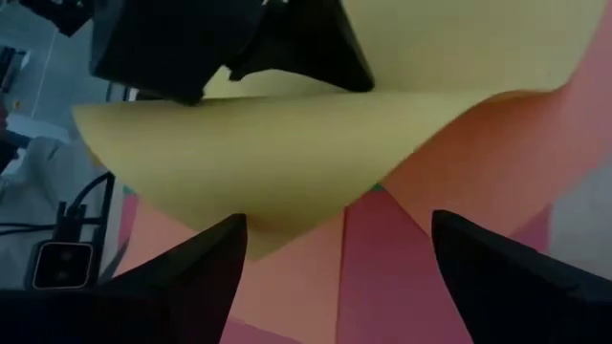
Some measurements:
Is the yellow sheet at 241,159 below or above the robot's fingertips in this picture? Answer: above
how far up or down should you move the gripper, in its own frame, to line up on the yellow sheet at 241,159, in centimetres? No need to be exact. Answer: up by 2 centimetres
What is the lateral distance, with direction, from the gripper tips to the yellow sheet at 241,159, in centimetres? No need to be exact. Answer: left by 3 centimetres
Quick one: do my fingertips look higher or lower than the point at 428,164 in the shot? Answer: lower
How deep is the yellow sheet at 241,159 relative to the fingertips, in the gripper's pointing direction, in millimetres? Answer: 13 millimetres
